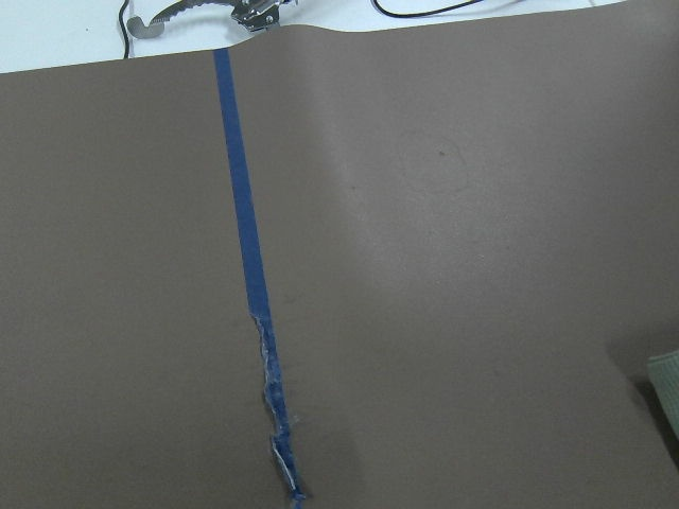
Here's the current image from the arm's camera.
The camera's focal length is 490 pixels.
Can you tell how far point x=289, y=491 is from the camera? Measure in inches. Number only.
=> 8.1
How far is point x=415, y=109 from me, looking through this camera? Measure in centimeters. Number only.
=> 31.4
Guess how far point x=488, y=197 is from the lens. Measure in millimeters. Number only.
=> 282
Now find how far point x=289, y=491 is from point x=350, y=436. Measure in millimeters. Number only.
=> 34
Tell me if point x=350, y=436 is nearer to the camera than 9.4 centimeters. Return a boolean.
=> false
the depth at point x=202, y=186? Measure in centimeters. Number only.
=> 27.9
